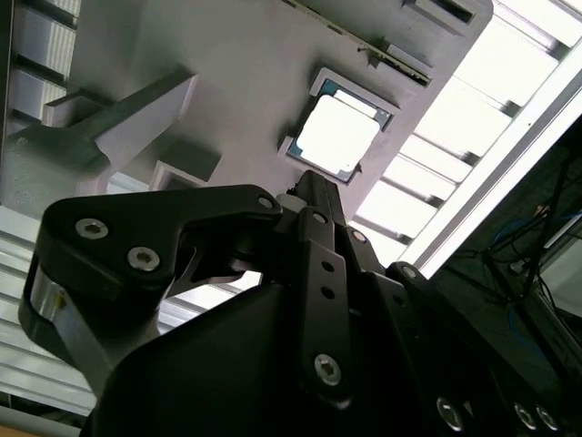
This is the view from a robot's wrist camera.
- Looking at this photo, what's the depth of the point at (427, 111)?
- 23.8 centimeters
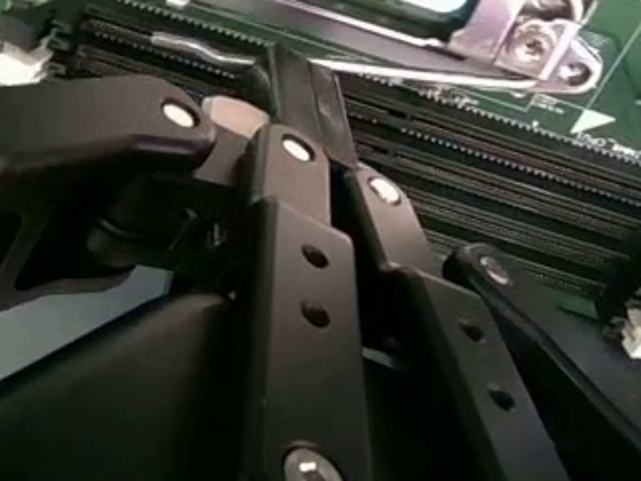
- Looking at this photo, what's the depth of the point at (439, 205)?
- 18.7 centimeters
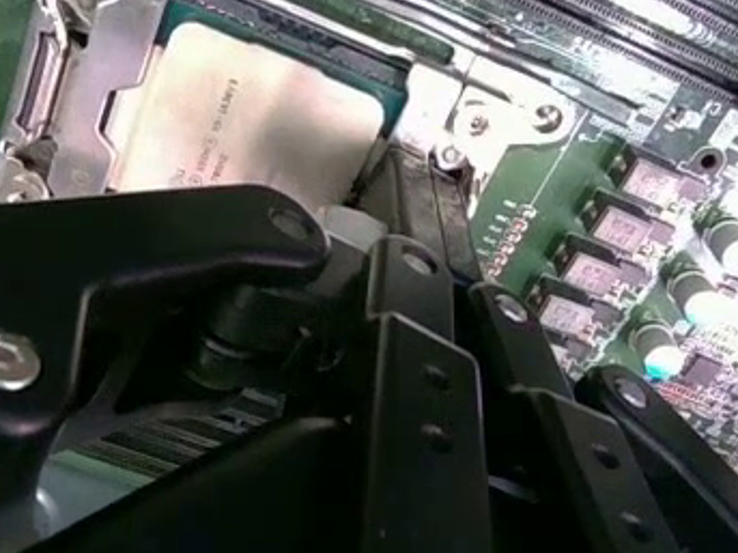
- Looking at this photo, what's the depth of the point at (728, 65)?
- 14.8 centimeters
